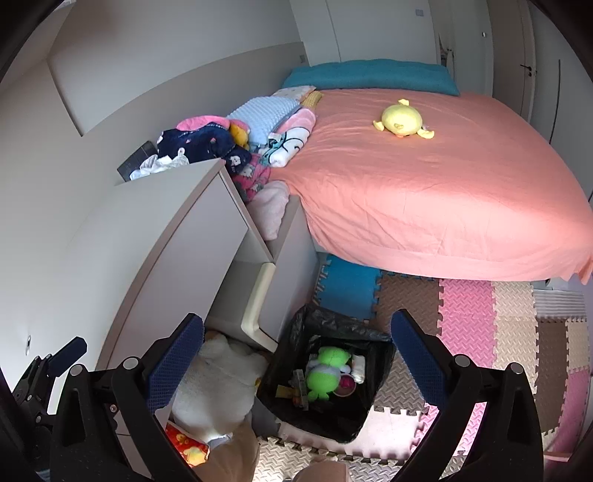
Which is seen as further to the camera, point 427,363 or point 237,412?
point 237,412

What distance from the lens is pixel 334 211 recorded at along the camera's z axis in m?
0.75

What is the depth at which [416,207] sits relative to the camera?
0.63 meters

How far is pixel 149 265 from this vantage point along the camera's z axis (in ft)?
0.83

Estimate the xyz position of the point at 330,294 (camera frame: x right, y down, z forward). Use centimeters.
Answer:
(14.8, 19.3, 96.5)

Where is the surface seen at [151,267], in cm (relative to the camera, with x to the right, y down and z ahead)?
(-19.3, 2.4, 25.8)

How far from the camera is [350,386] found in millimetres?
636

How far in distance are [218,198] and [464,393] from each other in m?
0.41

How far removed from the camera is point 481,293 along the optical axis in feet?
2.43

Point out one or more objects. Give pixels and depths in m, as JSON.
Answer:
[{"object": "green plush", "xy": [327, 372], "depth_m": 0.658}, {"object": "yellow plush", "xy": [401, 119], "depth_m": 0.733}, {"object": "teal pillow", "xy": [370, 75], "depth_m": 1.245}, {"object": "white plush", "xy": [219, 385], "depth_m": 0.608}, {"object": "bed", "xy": [444, 207], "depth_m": 0.592}, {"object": "bin liner", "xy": [334, 323], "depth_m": 0.661}]

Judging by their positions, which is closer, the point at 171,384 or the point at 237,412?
the point at 171,384

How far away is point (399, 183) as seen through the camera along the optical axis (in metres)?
0.63

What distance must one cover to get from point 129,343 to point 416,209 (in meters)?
0.77

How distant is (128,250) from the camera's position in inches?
10.78

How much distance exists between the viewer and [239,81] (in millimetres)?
1032

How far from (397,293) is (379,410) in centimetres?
47.9

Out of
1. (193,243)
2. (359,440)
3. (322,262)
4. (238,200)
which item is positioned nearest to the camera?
(193,243)

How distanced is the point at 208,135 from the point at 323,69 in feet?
4.69
